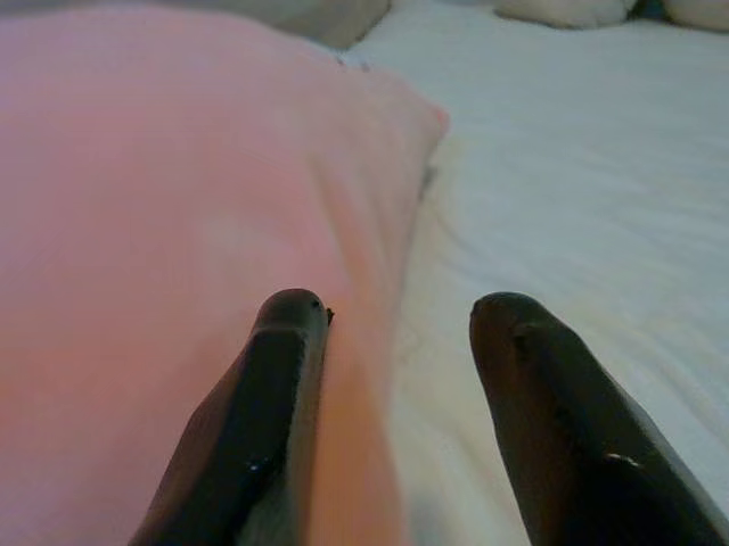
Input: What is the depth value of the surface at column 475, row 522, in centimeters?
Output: It's about 18.8cm away.
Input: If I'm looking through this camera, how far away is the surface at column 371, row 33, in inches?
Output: Roughly 31.6in from the viewpoint.
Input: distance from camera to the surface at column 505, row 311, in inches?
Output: Depth: 3.5in.
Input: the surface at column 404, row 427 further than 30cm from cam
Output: nope
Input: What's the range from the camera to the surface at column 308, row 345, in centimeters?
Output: Around 7.6cm.
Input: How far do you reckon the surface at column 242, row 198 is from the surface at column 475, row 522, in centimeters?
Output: Around 15.7cm, point to point.
